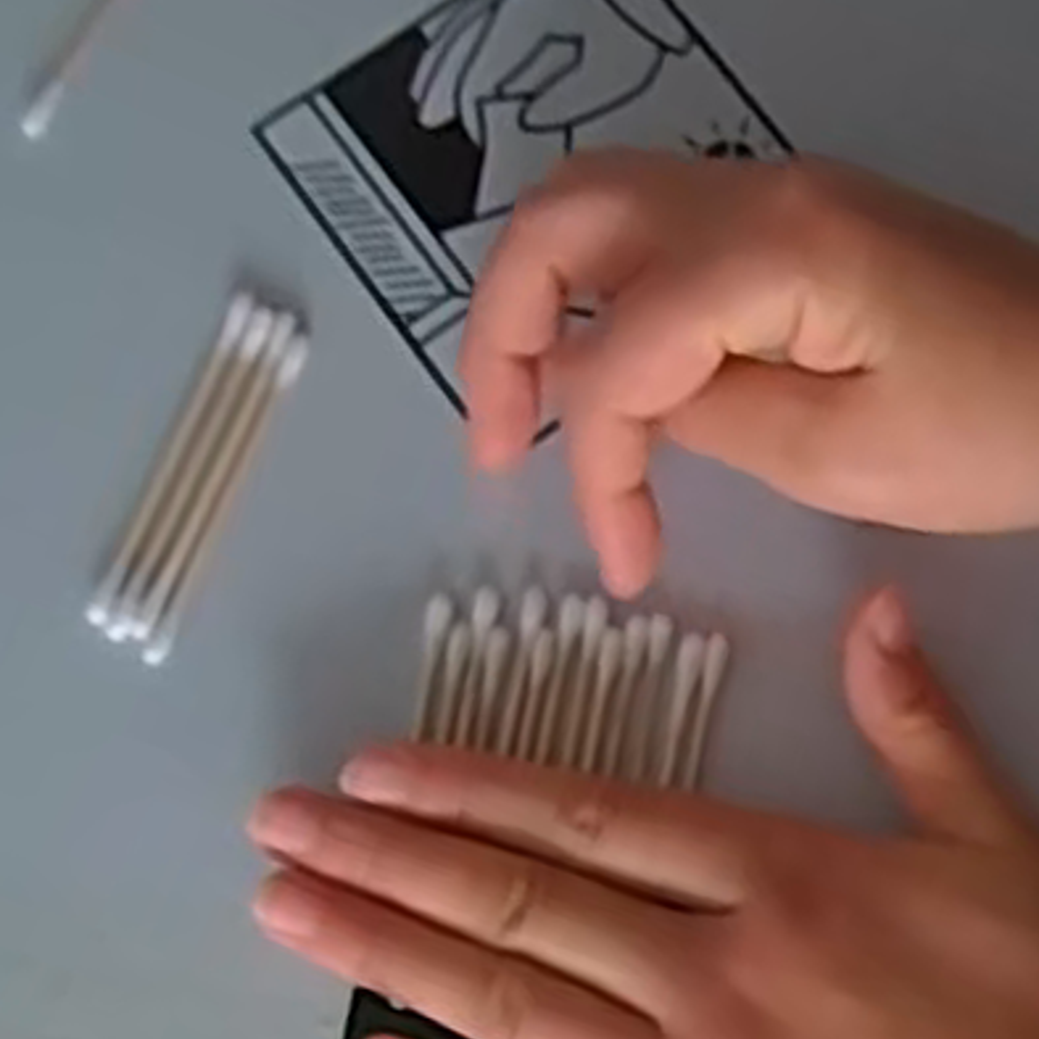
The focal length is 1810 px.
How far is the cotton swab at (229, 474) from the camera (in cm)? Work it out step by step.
Edge pixels: (296, 328), (141, 656)
Physical size ~ 7.0 cm
Apparent size = sqrt((296 - 141)**2 + (656 - 328)**2) = 363 px
Depth = focal length * physical size / apparent size = 1810 * 7.0 / 363 = 34.9 cm
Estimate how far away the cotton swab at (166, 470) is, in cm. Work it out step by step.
Edge pixels: (244, 291), (109, 641)
Physical size ~ 7.3 cm
Apparent size = sqrt((244 - 109)**2 + (641 - 291)**2) = 375 px
Depth = focal length * physical size / apparent size = 1810 * 7.3 / 375 = 35.2 cm
